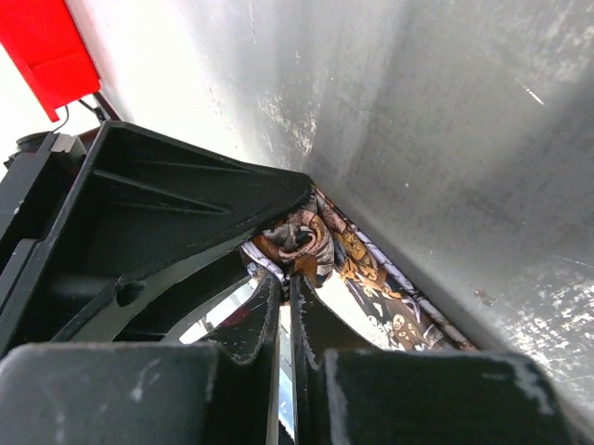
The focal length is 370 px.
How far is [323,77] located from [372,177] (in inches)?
1.38

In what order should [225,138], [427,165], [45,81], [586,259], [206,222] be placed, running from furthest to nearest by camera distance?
[45,81] → [225,138] → [206,222] → [427,165] → [586,259]

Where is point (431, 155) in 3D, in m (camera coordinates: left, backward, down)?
(-0.035, -0.094, -0.018)

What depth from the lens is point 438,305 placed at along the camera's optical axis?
4.89 inches

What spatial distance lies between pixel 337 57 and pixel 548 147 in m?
0.060

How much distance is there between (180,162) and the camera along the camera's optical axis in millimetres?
143

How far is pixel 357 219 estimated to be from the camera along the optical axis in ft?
0.455

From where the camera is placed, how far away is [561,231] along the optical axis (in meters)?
0.076

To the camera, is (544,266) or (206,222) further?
(206,222)

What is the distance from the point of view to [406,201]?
0.365ft

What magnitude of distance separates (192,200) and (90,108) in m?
0.554

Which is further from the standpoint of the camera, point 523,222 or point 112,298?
point 112,298

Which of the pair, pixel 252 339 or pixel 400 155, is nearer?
pixel 252 339

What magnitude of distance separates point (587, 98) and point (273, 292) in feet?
0.288

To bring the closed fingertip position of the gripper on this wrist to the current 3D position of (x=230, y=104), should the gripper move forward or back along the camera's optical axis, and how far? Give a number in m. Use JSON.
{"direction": "forward", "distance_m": 0.030}

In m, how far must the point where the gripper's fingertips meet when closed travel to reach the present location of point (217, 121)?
0.106

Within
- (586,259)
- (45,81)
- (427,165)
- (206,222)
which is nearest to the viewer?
(586,259)

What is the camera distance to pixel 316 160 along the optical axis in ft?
0.465

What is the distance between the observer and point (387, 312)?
14.7cm

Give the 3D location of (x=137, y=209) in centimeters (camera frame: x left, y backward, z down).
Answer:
(5.7, -12.9, -0.6)

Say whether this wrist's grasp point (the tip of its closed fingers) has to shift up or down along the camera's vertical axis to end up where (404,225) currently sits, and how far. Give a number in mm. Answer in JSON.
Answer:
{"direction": "up", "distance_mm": 20}

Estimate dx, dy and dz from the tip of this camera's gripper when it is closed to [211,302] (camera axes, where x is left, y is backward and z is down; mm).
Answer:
(35, -15, 15)

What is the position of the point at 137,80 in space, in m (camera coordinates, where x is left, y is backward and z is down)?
(0.137, -0.311, -0.126)

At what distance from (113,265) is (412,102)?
0.331 feet

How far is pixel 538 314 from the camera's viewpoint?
0.300ft

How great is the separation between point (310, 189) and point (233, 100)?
6.4cm

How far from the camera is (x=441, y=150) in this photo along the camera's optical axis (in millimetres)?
91
